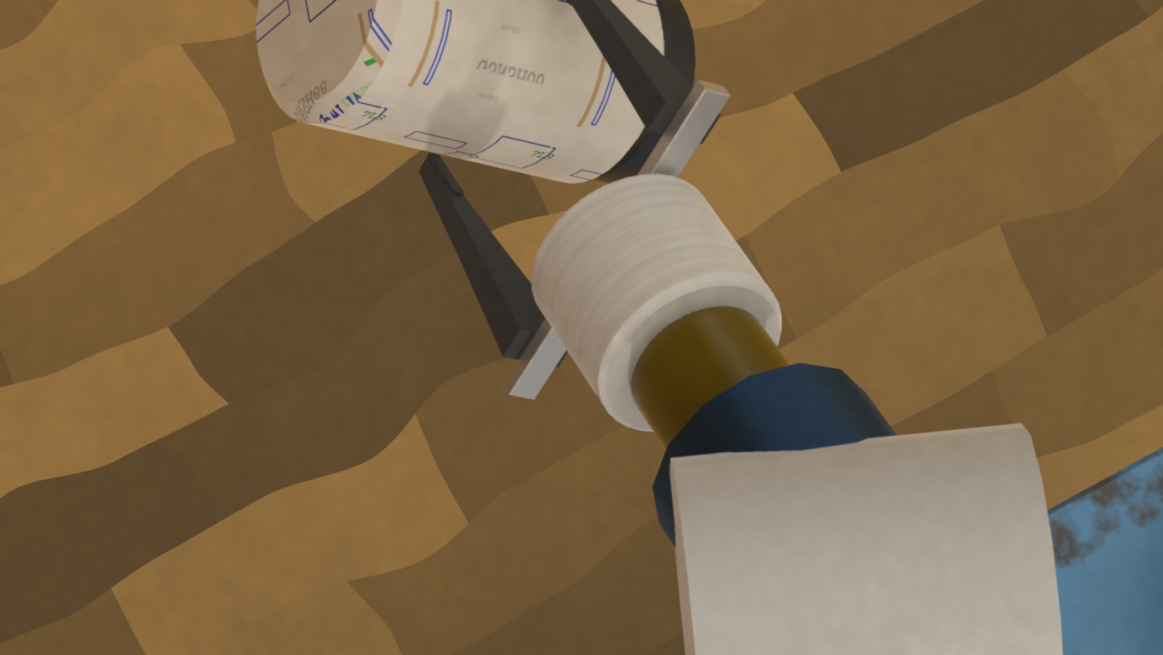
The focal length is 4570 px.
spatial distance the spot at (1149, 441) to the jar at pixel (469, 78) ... 0.94 m
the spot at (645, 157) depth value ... 1.62 m
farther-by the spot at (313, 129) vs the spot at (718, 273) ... 0.97 m
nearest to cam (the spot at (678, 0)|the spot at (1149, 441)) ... the spot at (678, 0)
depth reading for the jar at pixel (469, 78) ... 1.56 m
